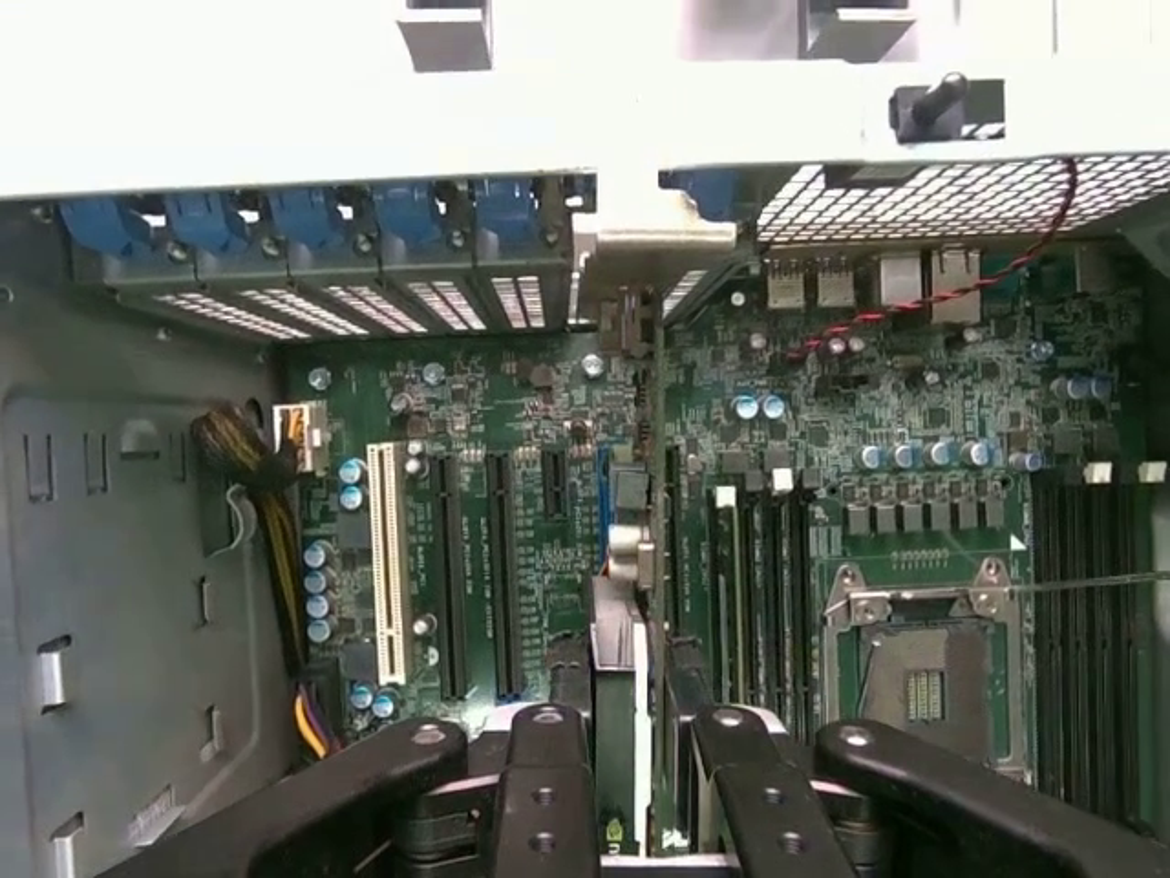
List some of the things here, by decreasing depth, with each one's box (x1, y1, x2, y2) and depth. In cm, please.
black RAM slot: [784, 488, 821, 743], 26.7 cm
black RAM slot: [737, 492, 768, 706], 26.6 cm
black RAM slot: [664, 446, 686, 637], 26.4 cm
black RAM slot: [707, 492, 742, 702], 26.4 cm
black RAM slot: [757, 498, 790, 717], 26.4 cm
green computer motherboard: [287, 258, 1154, 790], 26.2 cm
black RAM slot: [433, 455, 468, 701], 26.1 cm
black RAM slot: [486, 452, 525, 699], 25.8 cm
black RAM slot: [541, 450, 569, 519], 25.7 cm
white PCI slot: [367, 443, 410, 686], 25.1 cm
black cable bundle: [190, 402, 307, 679], 19.5 cm
blue plastic latch: [473, 177, 539, 245], 14.6 cm
blue plastic latch: [267, 187, 346, 251], 14.5 cm
blue plastic latch: [373, 183, 442, 249], 14.4 cm
blue plastic latch: [165, 192, 249, 254], 14.4 cm
blue plastic latch: [60, 198, 152, 258], 14.4 cm
blue plastic latch: [660, 168, 739, 221], 14.4 cm

